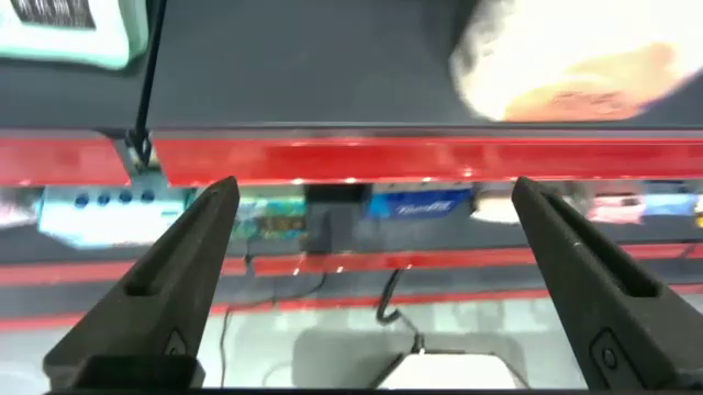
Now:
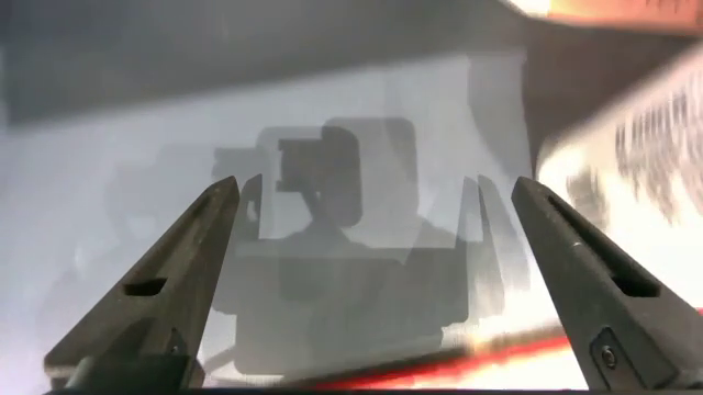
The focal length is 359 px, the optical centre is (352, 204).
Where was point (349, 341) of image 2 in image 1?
[379, 108]
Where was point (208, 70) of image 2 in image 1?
out of view
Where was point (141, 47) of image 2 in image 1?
out of view
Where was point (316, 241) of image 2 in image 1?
[366, 63]
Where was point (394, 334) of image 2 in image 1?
[403, 109]
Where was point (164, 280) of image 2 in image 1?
on the gripper
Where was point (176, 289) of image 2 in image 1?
on the gripper
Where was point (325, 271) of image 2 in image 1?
[369, 76]
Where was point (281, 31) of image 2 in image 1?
out of view
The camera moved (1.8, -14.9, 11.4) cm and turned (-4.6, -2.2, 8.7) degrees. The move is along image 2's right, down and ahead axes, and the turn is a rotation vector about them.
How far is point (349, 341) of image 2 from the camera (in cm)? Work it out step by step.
Same point in image 1: (379, 108)
Lens distortion: small
Corrected for the turn = (379, 108) rotated by (4.6, 2.2, -8.7) degrees = (376, 72)
Disparity in y = 72 - 341 = -269 px
Pixels from centre = 72 - 204 = -132 px
Depth = (focal length * move down - pixels from centre * move ahead) / disparity = (359 * (-14.9) - (-132) * 11.4) / (-269) = (-5349.1 - (-1504.8)) / (-269) = -3844.3 / (-269) = 14.3 cm
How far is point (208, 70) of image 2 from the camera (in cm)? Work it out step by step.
Same point in image 1: out of view, so can't triangulate
Estimated depth ≈ 18.1 cm
